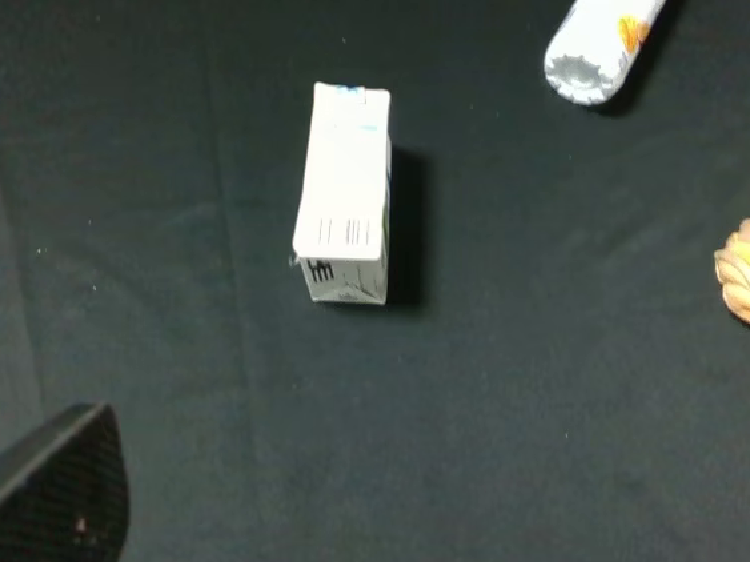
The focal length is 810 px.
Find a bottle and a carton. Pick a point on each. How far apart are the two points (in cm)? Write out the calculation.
Bottle: pixel (622, 15), depth ≈ 48.6 cm
Carton: pixel (343, 192), depth ≈ 40.6 cm
Offset across the image ≈ 19.4 cm
Depth offset = 48.6 − 40.6 = 8.0 cm
Distance = √(offset across the image² + depth offset²) = √(19.4² + 8.0²) = 21.0 cm
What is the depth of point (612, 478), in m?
0.413
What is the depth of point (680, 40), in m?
0.538
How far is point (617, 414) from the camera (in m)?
0.428
